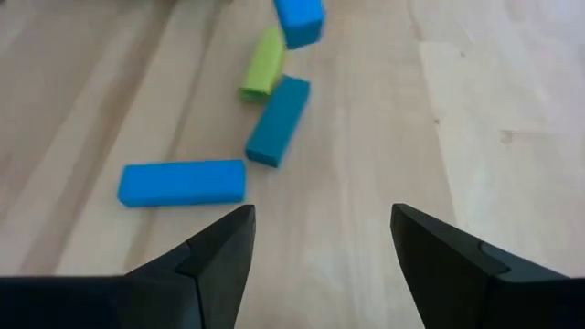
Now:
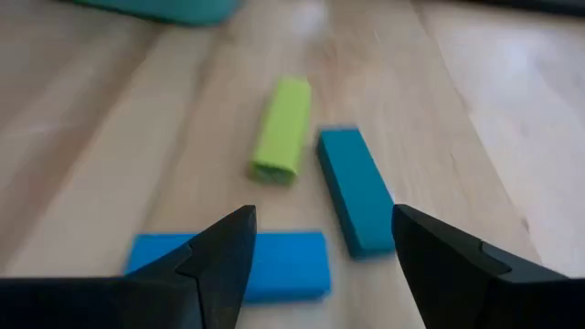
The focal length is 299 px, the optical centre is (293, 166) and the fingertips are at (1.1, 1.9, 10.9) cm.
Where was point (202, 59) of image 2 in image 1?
[209, 16]
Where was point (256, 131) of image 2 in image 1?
[247, 68]
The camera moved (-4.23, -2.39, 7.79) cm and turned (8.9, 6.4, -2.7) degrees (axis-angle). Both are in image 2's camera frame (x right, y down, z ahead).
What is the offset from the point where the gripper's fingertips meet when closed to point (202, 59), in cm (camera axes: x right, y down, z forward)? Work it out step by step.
In image 1: (209, 16)
Lens distortion: small
With the camera's turn undone = (209, 16) rotated by (-8.9, -6.4, 2.7) degrees = (184, 62)
Disparity in x = 184 − 202 = -18 px
Pixels from centre = 184 − 293 = -109 px
Depth = (focal length × move right − pixels from centre × move ahead) ÷ disparity = (299 × (-4.23) − (-109) × 7.79) ÷ (-18) = (-1264.77 − (-849.11)) ÷ (-18) = -415.66 ÷ (-18) = 23.1 cm
Right of the camera = (x − centre x) × depth ÷ focal length = (202 − 293) × 23.1 ÷ 299 = -7.0 cm
Down from the camera = (y − centre y) × depth ÷ focal length = (59 − 166) × 23.1 ÷ 299 = -8.3 cm
From the fingertips = (right, down, depth) − fingertips = (-7.0, -8.3, 23.1) − (1.1, 1.9, 10.9) = (-8.1, -10.2, 12.2) cm
Between the fingers? no
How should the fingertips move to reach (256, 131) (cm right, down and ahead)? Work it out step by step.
In image 1: (247, 68)
Lens distortion: small
With the camera's turn undone = (247, 68) rotated by (-8.9, -6.4, 2.7) degrees = (218, 113)
Disparity in x = 218 − 256 = -38 px
Pixels from centre = 218 − 293 = -75 px
Depth = (focal length × move right − pixels from centre × move ahead) ÷ disparity = (299 × (-4.23) − (-75) × 7.79) ÷ (-38) = (-1264.77 − (-584.25)) ÷ (-38) = -680.52 ÷ (-38) = 17.9 cm
Right of the camera = (x − centre x) × depth ÷ focal length = (256 − 293) × 17.9 ÷ 299 = -2.2 cm
Down from the camera = (y − centre y) × depth ÷ focal length = (131 − 166) × 17.9 ÷ 299 = -2.1 cm
From the fingertips = (right, down, depth) − fingertips = (-2.2, -2.1, 17.9) − (1.1, 1.9, 10.9) = (-3.3, -4.0, 7.0) cm
Between the fingers? no
